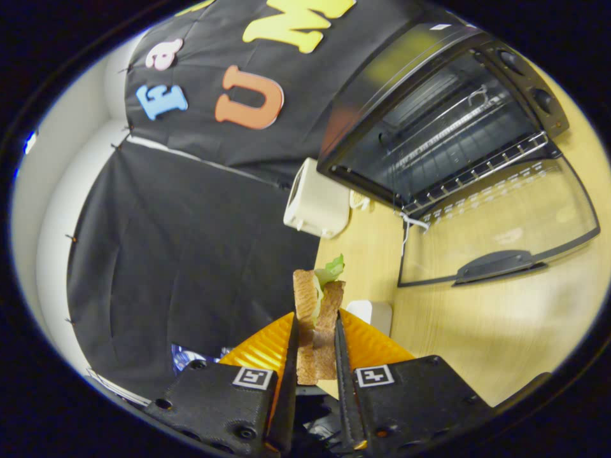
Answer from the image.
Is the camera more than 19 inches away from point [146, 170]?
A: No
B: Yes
B
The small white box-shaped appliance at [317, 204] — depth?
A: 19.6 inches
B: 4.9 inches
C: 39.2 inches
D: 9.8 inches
A
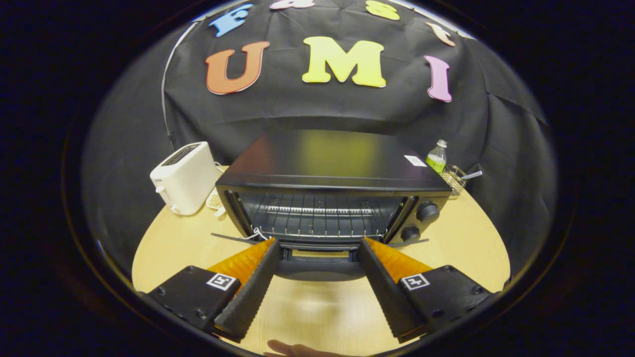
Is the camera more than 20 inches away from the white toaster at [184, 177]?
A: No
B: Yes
A
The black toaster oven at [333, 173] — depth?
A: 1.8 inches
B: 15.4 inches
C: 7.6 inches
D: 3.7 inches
C
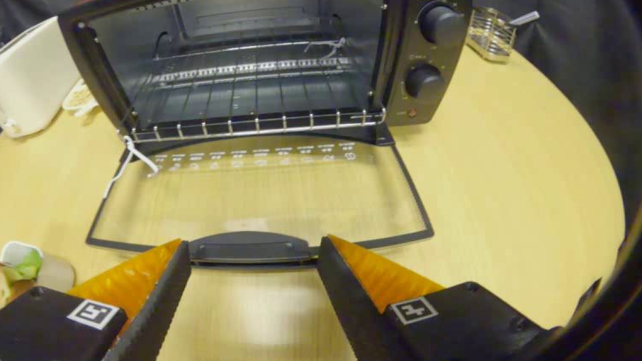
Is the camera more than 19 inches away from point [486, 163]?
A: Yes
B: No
B
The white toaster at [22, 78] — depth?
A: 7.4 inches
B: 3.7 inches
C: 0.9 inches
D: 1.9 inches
A
